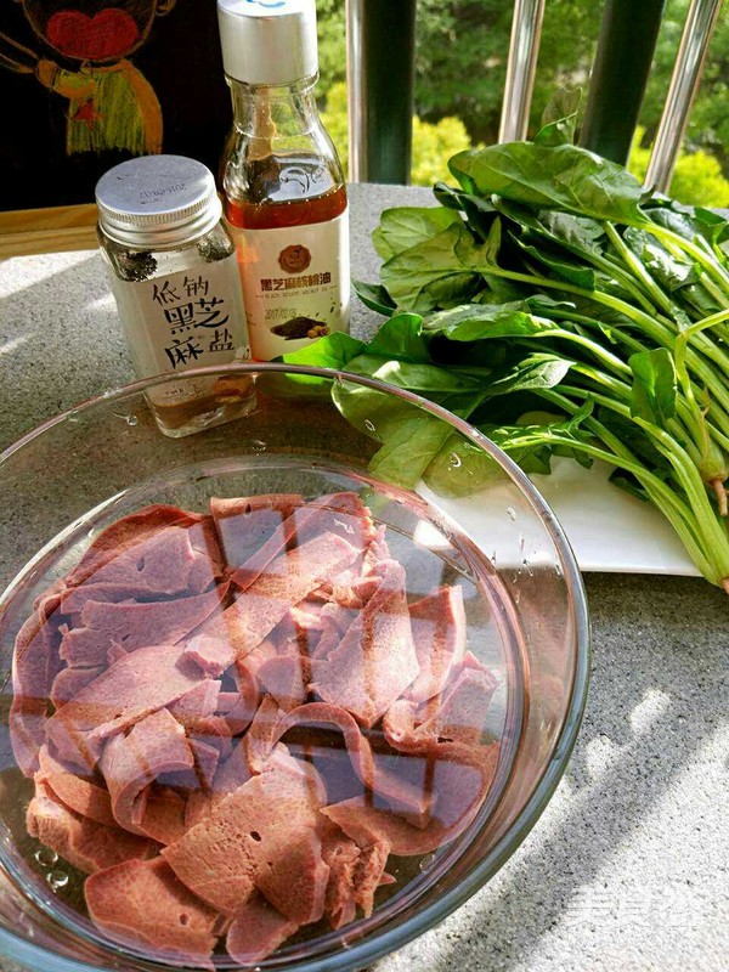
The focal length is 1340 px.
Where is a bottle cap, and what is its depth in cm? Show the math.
Position in the image: (157, 202)
Endpoints: (97, 205), (218, 197)
Size in pixels = sqrt((218 - 97)**2 + (205 - 197)**2) = 121 px
Real size ~ 4.3 cm
Depth = focal length * real size / size in pixels = 1340 * 4.3 / 121 = 47.6 cm
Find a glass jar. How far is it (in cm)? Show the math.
Position in the image: (176, 287)
Endpoints: (147, 156), (208, 425)
Size in pixels = sqrt((208 - 147)**2 + (425 - 156)**2) = 276 px
Real size ~ 10.3 cm
Depth = focal length * real size / size in pixels = 1340 * 10.3 / 276 = 50.0 cm
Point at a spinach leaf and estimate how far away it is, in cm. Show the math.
Position in the image: (552, 179)
Endpoints: (452, 159), (639, 198)
Size in pixels = sqrt((639 - 452)**2 + (198 - 159)**2) = 191 px
Real size ~ 7.7 cm
Depth = focal length * real size / size in pixels = 1340 * 7.7 / 191 = 54.0 cm
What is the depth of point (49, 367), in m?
0.583
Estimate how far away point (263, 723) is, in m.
0.425
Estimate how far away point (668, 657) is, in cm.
47.4
